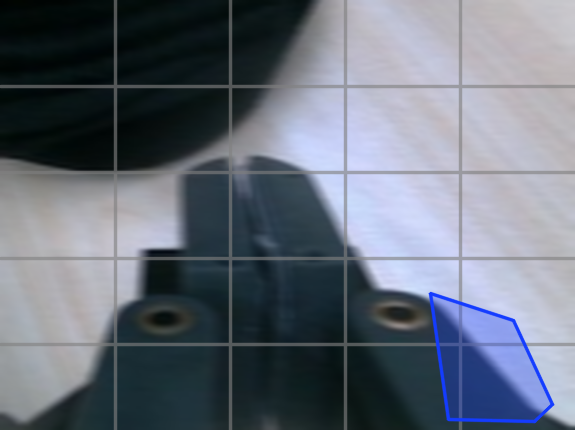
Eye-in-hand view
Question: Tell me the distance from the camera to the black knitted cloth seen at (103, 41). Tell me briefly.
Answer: 11.1 cm or so.

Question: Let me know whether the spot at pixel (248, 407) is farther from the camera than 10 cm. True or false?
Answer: False.

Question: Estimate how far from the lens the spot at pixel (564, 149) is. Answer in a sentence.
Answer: The spot at pixel (564, 149) sits about 13.1 cm away.

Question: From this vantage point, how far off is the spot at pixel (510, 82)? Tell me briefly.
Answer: Approximately 13.6 cm.

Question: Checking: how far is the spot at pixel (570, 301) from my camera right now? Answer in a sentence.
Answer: The depth is 12.2 cm.

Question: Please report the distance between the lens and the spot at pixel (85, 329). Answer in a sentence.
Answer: That's 11.4 cm.

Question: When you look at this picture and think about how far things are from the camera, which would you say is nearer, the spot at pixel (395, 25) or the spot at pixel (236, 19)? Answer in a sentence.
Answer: That would be the spot at pixel (236, 19).

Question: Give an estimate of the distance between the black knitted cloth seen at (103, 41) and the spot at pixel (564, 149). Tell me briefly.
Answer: Roughly 8.8 cm in a straight line.

